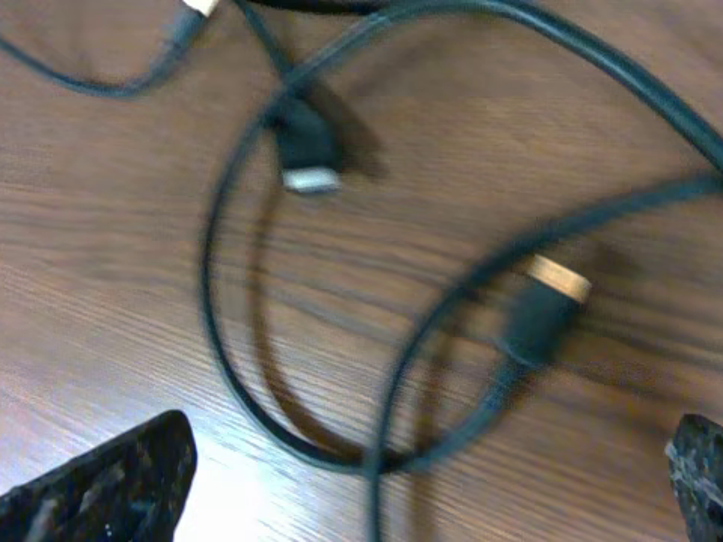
> Robot, is the small plug connector at (550, 301) under 10 cm from your finger tips?
yep
